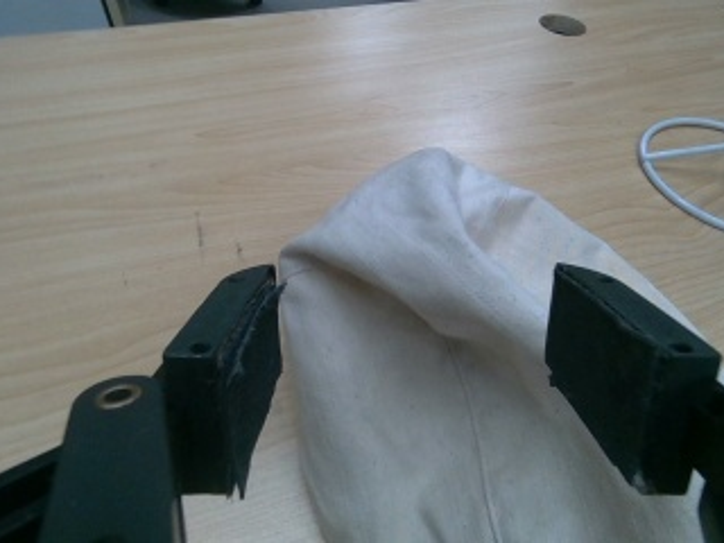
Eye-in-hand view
**Is the distance from the camera to pixel (26, 213) greater than the distance to pixel (616, 421)? Return a boolean.**
true

**Which is the more faraway one, pixel (182, 320) or pixel (369, 444)?**
pixel (182, 320)

**I wonder if pixel (213, 383) is further away from the camera than pixel (462, 50). Return a boolean.**
false

**What distance separates pixel (691, 401) from the camera? Measure in centimetres.**
6.9 centimetres

